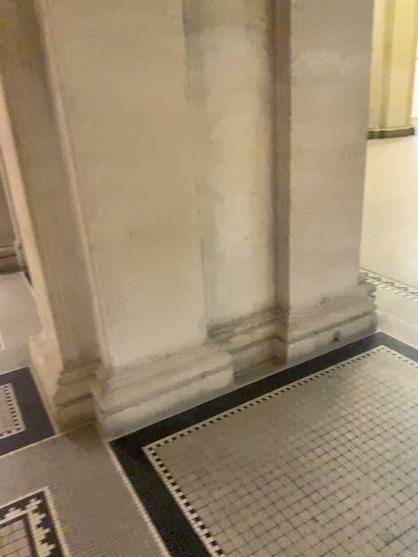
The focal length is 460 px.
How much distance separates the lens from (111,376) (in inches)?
86.0

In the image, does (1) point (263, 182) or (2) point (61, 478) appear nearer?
(2) point (61, 478)

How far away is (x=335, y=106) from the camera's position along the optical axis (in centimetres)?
242

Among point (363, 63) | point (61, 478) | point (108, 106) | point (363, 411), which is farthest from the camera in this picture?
point (363, 63)

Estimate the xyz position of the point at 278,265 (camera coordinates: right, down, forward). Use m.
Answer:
(0.40, -0.04, 2.65)

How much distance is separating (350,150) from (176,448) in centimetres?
181

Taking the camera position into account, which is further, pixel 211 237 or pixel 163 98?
pixel 211 237

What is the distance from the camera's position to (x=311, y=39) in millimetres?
2229

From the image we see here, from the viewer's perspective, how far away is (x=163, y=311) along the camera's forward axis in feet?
7.44

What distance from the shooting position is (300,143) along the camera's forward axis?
7.87 ft

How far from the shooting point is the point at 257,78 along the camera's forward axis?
7.36 ft

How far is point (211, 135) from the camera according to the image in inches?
87.4

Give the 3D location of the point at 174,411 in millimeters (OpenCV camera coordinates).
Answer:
(-172, 706, 2350)

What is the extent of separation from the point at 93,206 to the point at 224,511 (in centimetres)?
131

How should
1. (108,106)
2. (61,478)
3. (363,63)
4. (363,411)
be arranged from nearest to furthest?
(108,106) < (61,478) < (363,411) < (363,63)

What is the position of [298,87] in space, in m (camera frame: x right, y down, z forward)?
(0.45, -0.92, 2.29)

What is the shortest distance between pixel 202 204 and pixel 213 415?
3.46 ft

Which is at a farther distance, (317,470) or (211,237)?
(211,237)

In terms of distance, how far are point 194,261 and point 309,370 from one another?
36.8 inches

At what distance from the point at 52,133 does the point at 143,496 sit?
151 cm

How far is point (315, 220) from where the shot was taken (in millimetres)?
2609

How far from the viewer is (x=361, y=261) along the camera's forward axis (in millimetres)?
4152

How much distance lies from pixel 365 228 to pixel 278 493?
11.5 ft
